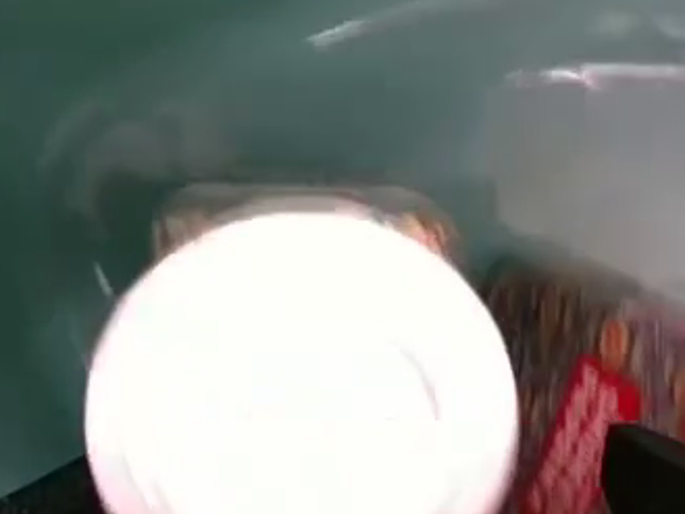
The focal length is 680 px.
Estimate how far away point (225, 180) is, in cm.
16.4
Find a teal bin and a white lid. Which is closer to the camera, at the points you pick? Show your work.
Teal bin: at (677, 117), depth ~ 16.6 cm
White lid: at (302, 398), depth ~ 6.7 cm
Depths: 6.7 < 16.6
Answer: white lid
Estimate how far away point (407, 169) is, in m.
0.166
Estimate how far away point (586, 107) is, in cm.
16.4
